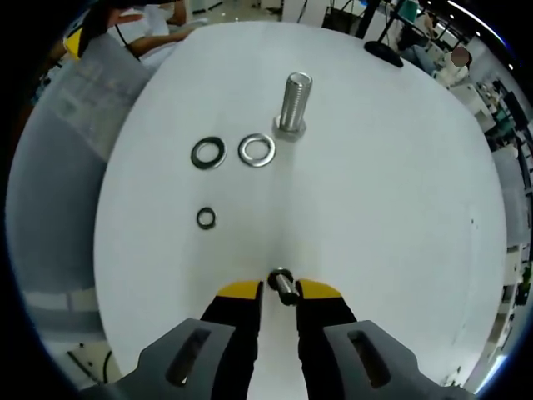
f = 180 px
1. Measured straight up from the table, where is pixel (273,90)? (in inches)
0.0 in
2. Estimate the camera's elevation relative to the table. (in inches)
5.6 in
